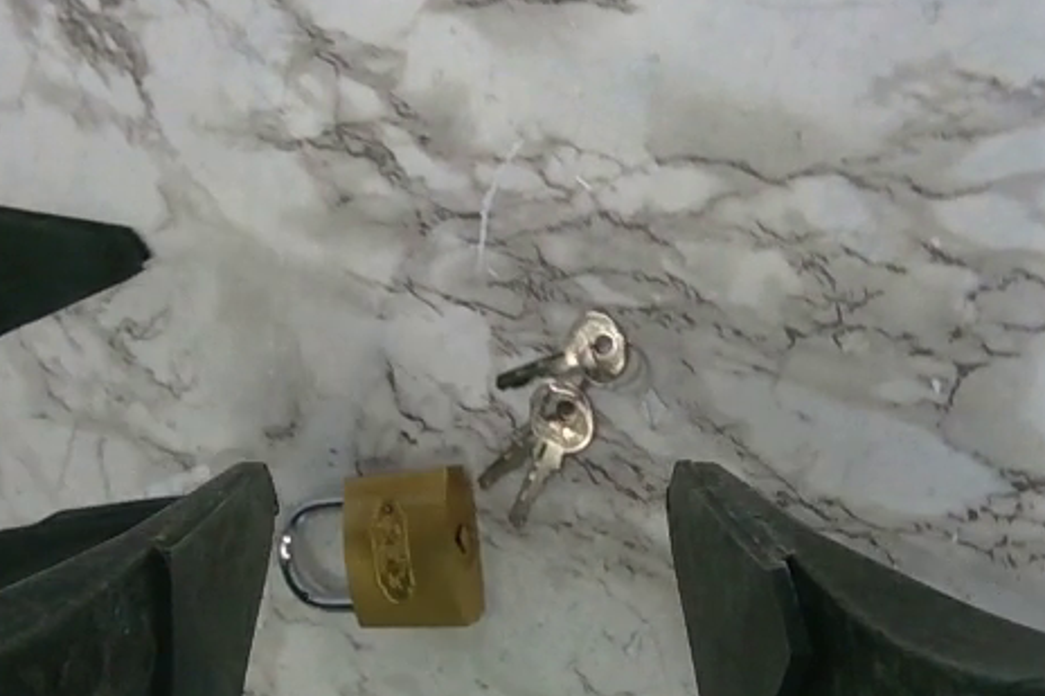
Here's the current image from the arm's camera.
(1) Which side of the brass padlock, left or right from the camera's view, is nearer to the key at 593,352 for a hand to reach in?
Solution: Right.
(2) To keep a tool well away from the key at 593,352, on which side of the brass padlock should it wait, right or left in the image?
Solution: Left.
